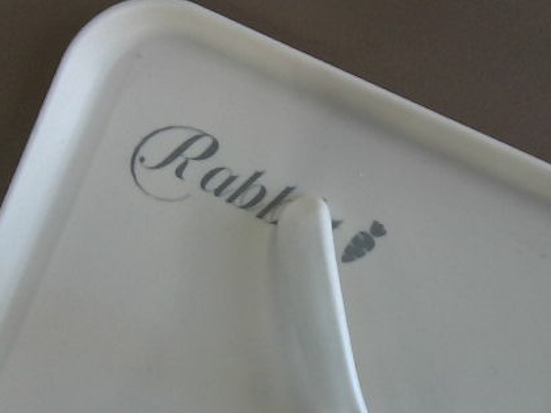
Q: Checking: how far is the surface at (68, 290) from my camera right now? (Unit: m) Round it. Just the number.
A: 0.22
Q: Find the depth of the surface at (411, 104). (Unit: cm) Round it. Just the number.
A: 18
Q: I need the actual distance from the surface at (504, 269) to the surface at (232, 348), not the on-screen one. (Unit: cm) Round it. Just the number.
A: 9
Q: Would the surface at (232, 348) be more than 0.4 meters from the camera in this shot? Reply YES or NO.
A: NO
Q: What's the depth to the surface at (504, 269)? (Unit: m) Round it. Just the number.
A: 0.18
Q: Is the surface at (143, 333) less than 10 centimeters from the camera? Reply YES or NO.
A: NO
